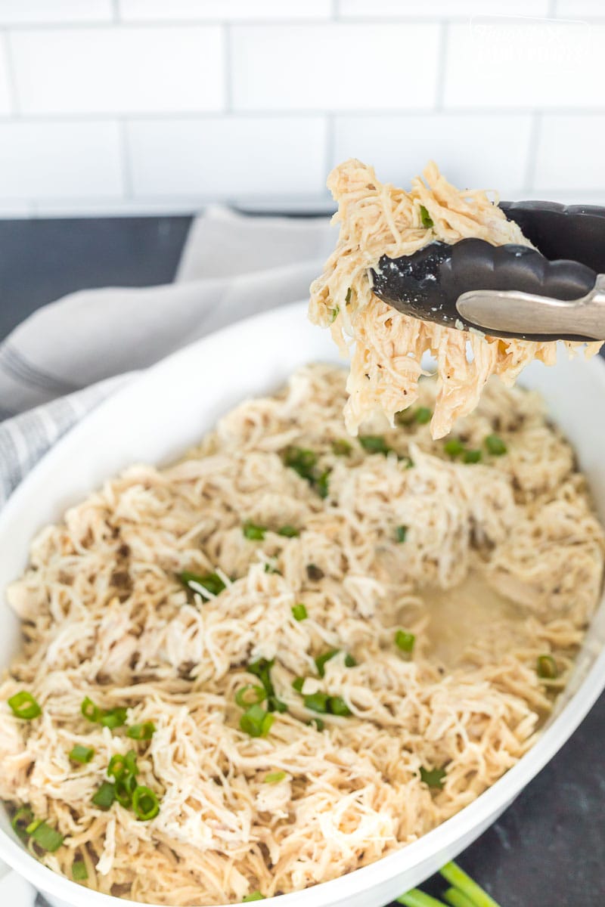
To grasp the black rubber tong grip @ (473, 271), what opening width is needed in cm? 3.5
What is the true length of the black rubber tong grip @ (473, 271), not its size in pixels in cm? 8.7
